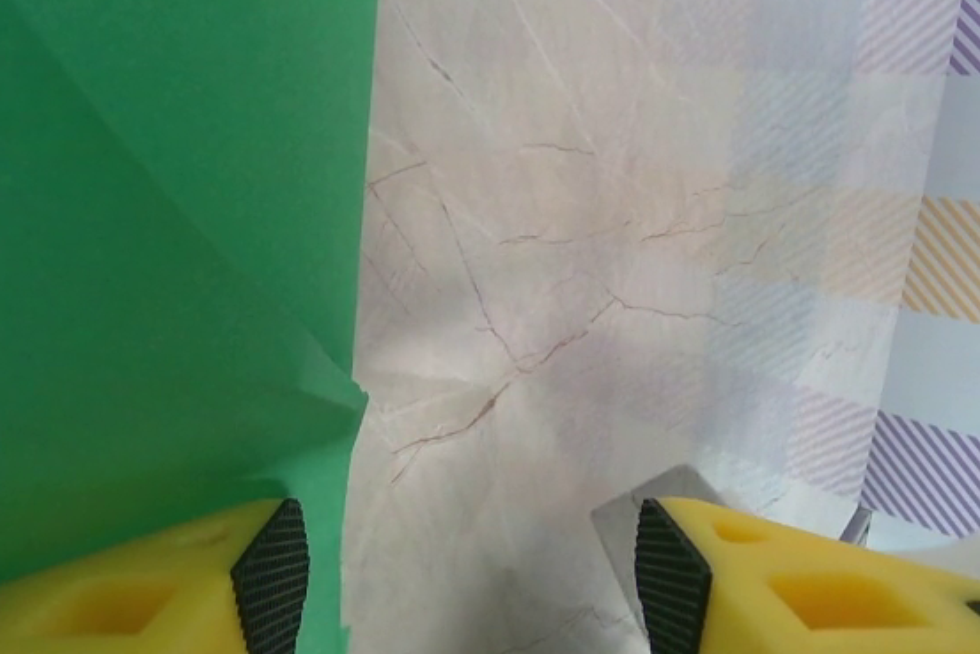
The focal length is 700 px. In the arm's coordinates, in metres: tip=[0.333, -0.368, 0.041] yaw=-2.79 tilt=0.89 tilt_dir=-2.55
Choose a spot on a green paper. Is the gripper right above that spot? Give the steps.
Green paper: pixel (144, 45)
Going straight down, the gripper lands at: (354, 475)
Error right in the image ≈ -0.026 m
Error up in the image ≈ 0.063 m
Image right, in the arm's axes = (cos(yaw), sin(yaw)) = (cos(-2.79), sin(-2.79)) = (-0.939, -0.344)
Image up, in the arm's axes = (-sin(yaw), cos(yaw)) = (0.344, -0.939)
Move = error right × image right + error up × image up = -0.026 × (-0.939, -0.344) + 0.063 × (0.344, -0.939) = (0.046, -0.050) m
Target = tip + move = (0.333, -0.368) + (0.046, -0.050) = (0.379, -0.418) m
Length of the move = √(0.046² + (-0.050)²) = 0.068 m
Lined up (within 0.02 m)? 0.068 ≥ 0.02, so no
